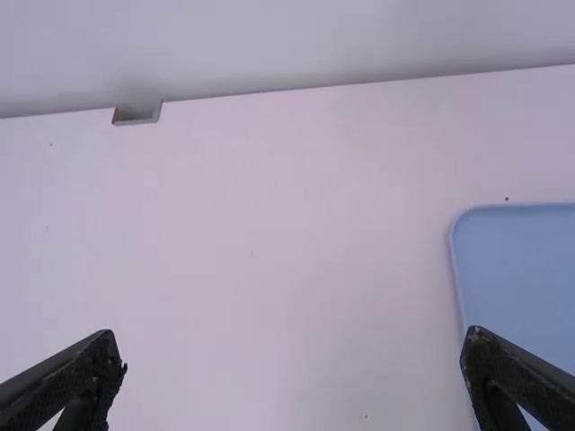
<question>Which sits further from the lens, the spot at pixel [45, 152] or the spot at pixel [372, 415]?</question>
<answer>The spot at pixel [45, 152]</answer>
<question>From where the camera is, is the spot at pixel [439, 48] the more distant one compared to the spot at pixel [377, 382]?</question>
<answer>Yes</answer>
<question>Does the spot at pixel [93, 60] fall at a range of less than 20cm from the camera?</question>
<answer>No</answer>
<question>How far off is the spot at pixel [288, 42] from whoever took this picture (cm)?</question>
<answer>39.8cm</answer>
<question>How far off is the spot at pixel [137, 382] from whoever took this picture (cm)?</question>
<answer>31.1cm</answer>
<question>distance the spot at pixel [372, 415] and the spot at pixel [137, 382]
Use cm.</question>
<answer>20.5cm</answer>
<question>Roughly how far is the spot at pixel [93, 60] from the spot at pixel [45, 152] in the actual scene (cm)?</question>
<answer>13.2cm</answer>
